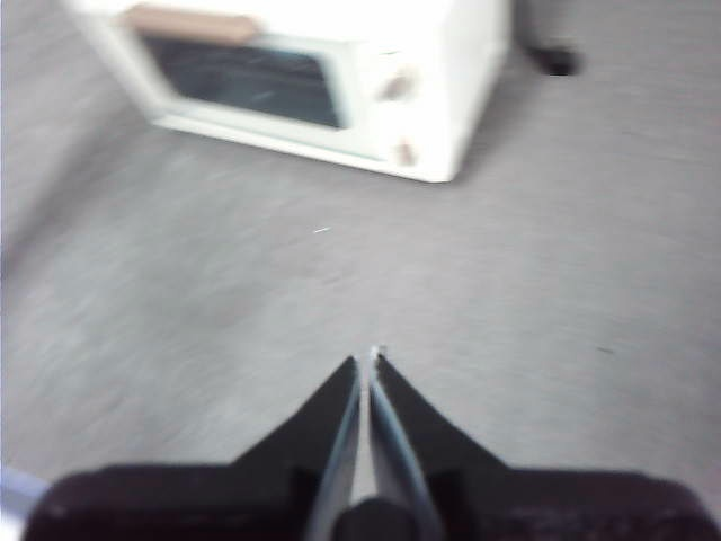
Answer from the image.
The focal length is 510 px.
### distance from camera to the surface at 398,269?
about 490 mm

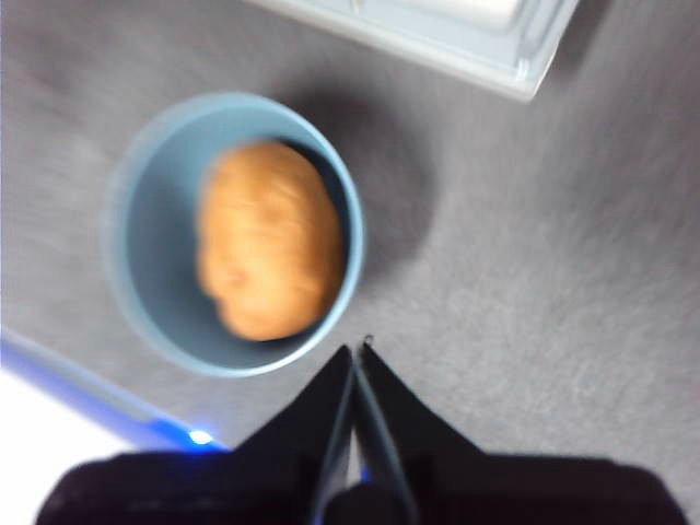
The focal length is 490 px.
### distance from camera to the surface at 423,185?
about 251 mm

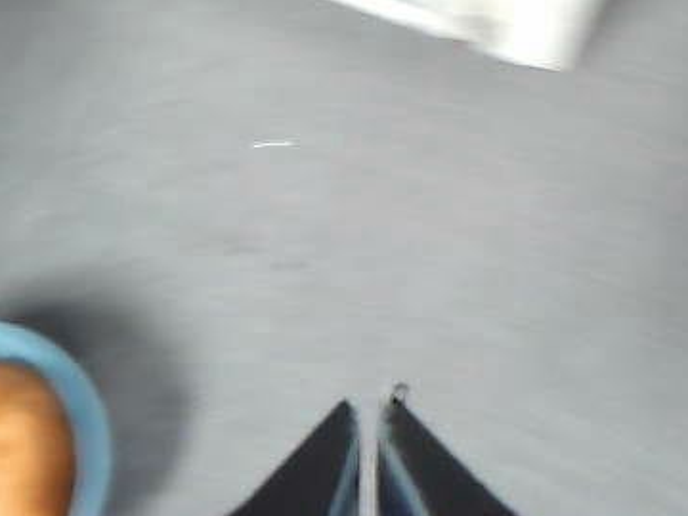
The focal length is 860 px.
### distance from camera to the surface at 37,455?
about 358 mm

